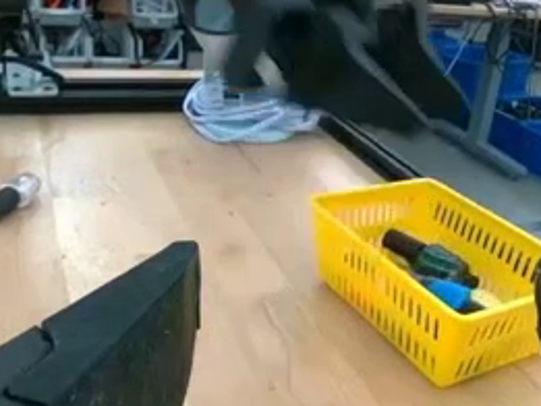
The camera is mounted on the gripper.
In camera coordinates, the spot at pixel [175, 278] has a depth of 9 centimeters.
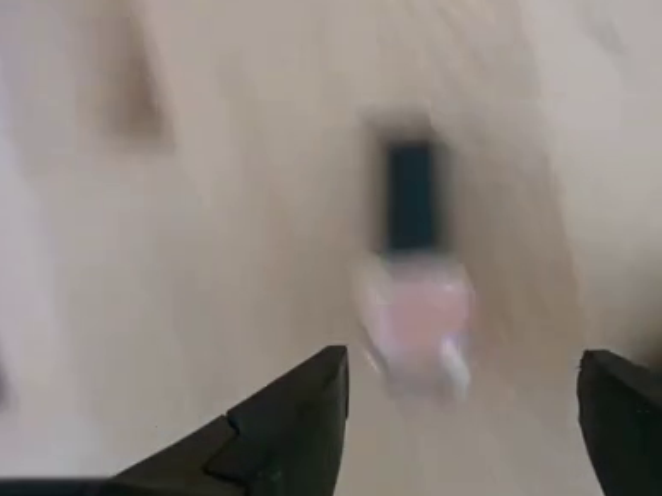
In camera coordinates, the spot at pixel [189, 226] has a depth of 15 centimeters.
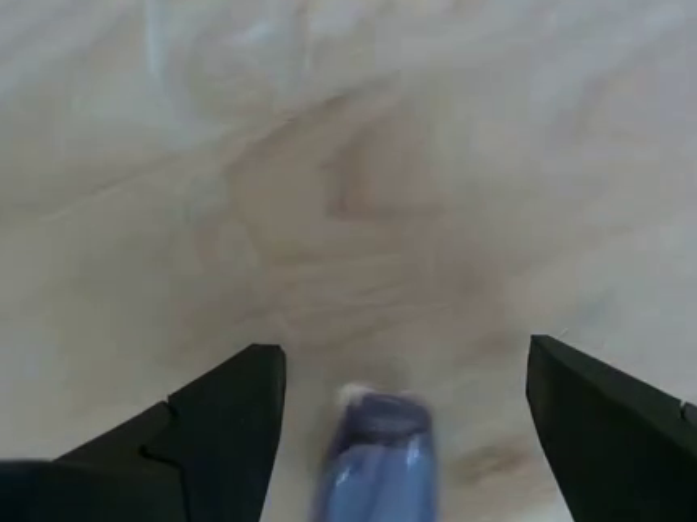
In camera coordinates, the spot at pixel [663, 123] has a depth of 11 centimeters.
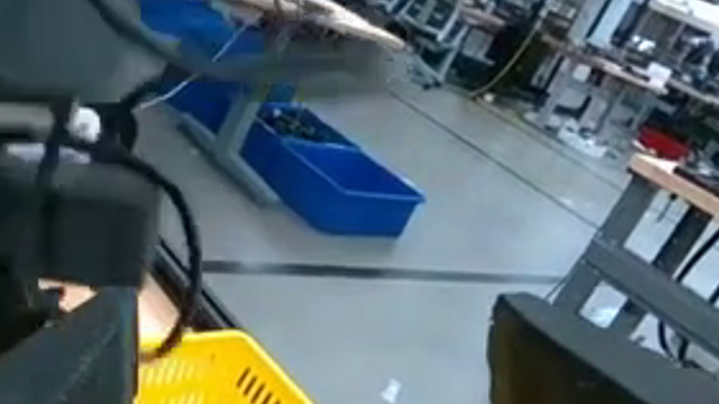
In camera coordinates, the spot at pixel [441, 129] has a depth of 556 centimeters.
